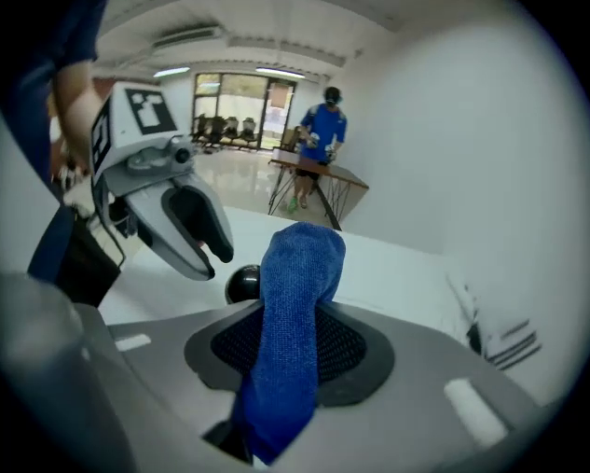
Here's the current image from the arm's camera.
- The cloth located at (299,276) and the wooden table located at (324,170): which of them is farther from the lens?
A: the cloth
B: the wooden table
- B
- The spot at (318,288) and the spot at (368,129): which of them is farther from the lens?
A: the spot at (368,129)
B: the spot at (318,288)
- A
- The spot at (404,204) and the person located at (320,128): which of them is farther from the lens?
A: the person located at (320,128)
B: the spot at (404,204)
- A
- The spot at (333,128) and the spot at (355,251): which of them is farther from the lens?
A: the spot at (333,128)
B: the spot at (355,251)
- A
- The spot at (250,167) and the spot at (238,213): which of them is farther from the lens?
A: the spot at (238,213)
B: the spot at (250,167)
- B
